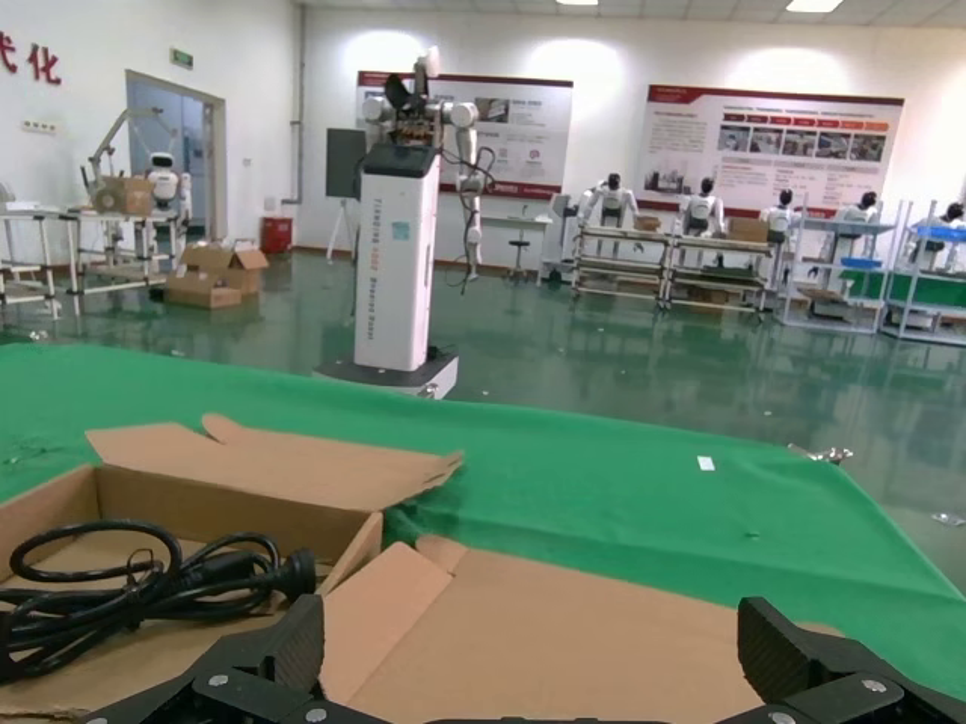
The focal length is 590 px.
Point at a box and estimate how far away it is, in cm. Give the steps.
Location: (746, 230)
Opposite edges: (729, 227), (768, 232)
Size in the image = √((768 - 729)² + (232 - 227)²) = 39 px
True size ≈ 34.9 cm
Depth = focal length · true size / size in the image = 590 · 34.9 / 39 = 528.0 cm
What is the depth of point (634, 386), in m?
3.552
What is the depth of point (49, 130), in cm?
459.2
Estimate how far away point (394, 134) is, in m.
2.513
